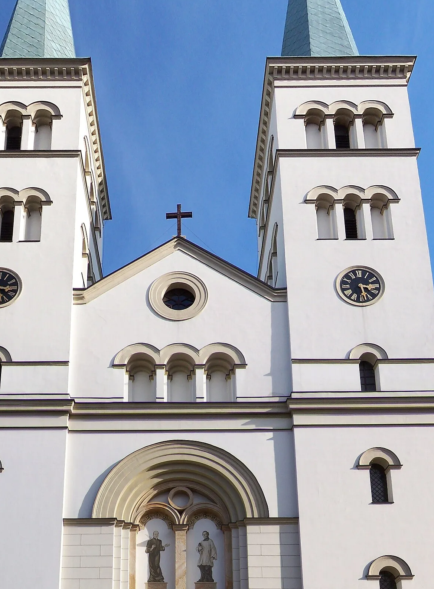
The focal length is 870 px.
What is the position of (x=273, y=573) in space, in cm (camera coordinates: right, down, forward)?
(149, 742, 2341)

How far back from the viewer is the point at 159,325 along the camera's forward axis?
2667cm

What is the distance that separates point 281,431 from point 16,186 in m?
11.7

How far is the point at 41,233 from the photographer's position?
27662 millimetres

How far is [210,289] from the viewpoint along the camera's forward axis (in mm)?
27460

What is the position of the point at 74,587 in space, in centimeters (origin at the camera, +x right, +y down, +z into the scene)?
(-377, 771, 2289)

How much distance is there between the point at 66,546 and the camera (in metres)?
23.3

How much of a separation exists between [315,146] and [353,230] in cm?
349

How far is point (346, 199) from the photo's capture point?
28.9 meters

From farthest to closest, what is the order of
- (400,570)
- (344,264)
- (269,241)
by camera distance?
(269,241), (344,264), (400,570)

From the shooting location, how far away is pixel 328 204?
95.3 ft

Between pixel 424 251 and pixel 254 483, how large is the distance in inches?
369

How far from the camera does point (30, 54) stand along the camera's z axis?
3129 centimetres

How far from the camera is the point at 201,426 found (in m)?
25.2

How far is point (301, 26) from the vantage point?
111ft

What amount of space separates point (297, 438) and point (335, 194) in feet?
28.0

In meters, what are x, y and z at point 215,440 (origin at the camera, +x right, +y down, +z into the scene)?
(-0.05, 4.19, 25.07)

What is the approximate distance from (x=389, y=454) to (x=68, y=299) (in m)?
10.5

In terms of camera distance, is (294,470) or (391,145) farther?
(391,145)

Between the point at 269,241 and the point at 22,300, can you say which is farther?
the point at 269,241

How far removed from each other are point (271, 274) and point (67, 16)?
1341cm

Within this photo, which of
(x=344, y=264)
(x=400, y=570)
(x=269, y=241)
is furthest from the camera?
(x=269, y=241)
